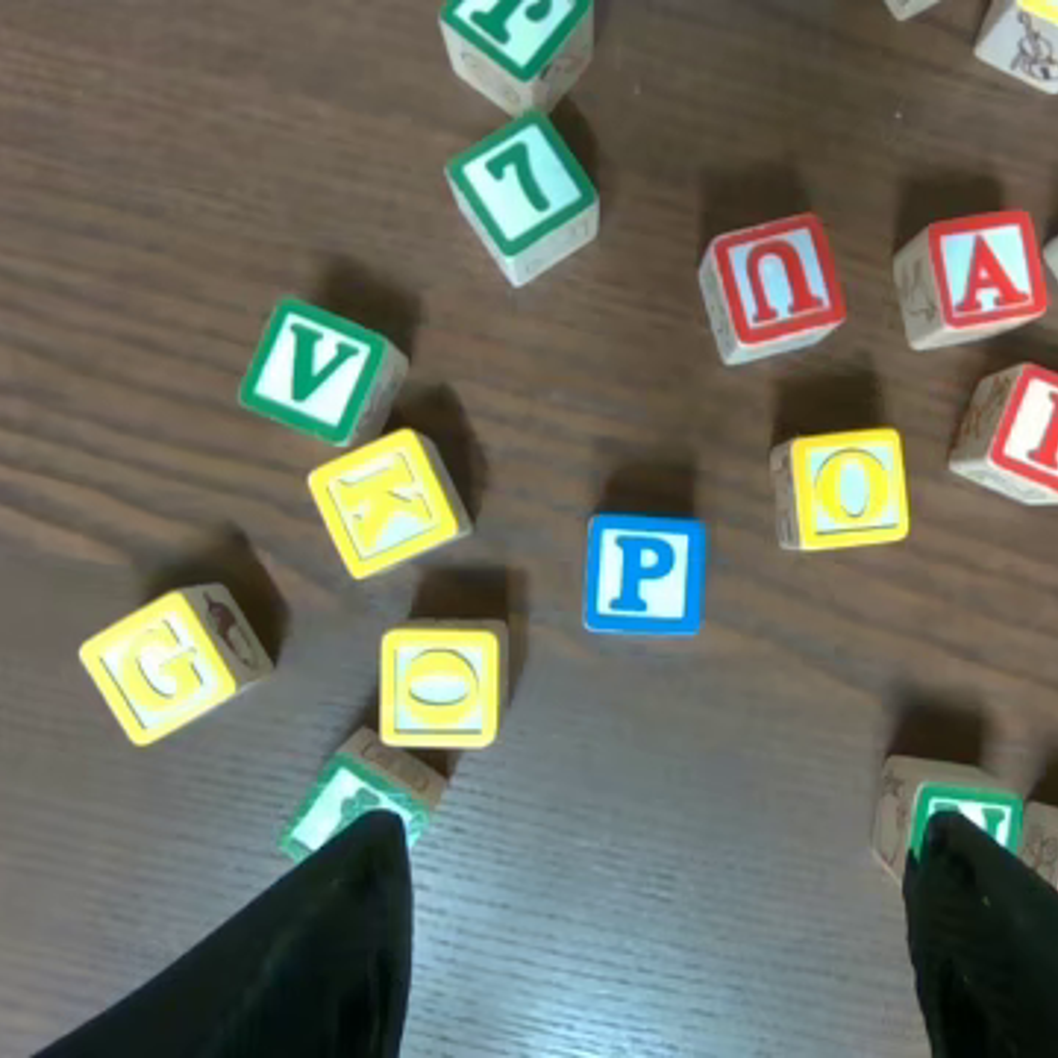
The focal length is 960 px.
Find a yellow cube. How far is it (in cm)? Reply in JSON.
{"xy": [180, 656], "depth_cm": 24.0}
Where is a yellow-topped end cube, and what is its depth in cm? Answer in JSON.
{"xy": [442, 659], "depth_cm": 24.4}
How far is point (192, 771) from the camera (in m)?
0.269
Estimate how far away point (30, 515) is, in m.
0.266
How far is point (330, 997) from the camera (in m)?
0.074
